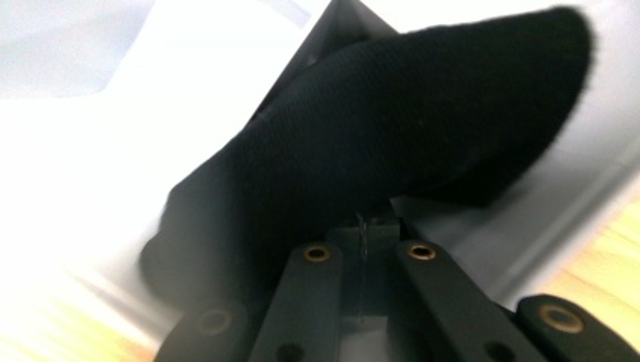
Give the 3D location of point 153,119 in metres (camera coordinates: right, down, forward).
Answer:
(-0.067, -0.025, 0.133)

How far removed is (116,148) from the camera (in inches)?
5.38

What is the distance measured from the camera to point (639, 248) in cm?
14.0

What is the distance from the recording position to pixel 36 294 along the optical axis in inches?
6.11

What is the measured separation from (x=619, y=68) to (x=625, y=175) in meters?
0.043

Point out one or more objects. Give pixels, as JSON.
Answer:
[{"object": "black cloth", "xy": [393, 136]}]

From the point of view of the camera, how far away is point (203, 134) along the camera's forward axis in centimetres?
13.3

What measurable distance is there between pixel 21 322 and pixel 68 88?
0.389ft

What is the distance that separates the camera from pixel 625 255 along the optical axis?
0.141 metres

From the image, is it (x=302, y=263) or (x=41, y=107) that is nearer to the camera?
(x=302, y=263)

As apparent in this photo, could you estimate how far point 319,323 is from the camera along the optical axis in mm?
52

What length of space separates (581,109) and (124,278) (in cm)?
20.8

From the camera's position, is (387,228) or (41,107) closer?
(387,228)

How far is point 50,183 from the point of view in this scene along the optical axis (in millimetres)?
142

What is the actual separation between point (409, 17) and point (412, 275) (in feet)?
0.323

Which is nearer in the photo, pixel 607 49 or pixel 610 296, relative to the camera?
pixel 607 49

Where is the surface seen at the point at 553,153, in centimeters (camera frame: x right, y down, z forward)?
(9.5, -1.2, 13.1)

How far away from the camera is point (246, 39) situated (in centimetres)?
12.4
